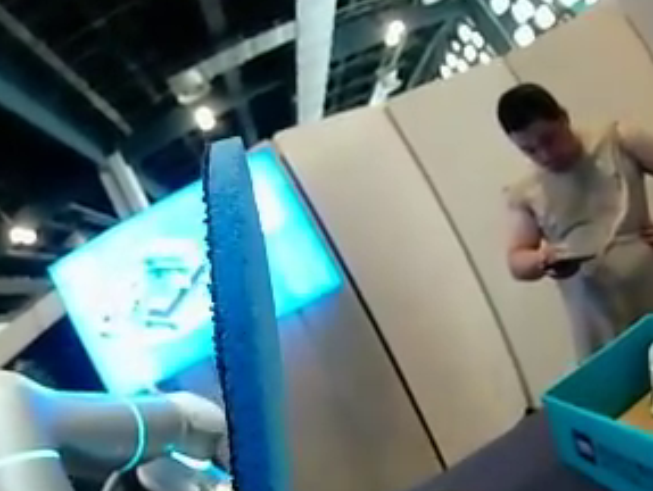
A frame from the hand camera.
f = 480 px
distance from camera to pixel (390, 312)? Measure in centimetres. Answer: around 204.1 cm
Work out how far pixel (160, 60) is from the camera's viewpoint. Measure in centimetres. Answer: around 493.8 cm
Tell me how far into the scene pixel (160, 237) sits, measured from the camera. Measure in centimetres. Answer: around 182.7 cm
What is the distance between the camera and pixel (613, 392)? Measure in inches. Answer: around 29.1 in
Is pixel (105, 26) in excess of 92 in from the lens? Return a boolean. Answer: true
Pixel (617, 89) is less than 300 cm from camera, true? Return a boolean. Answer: true
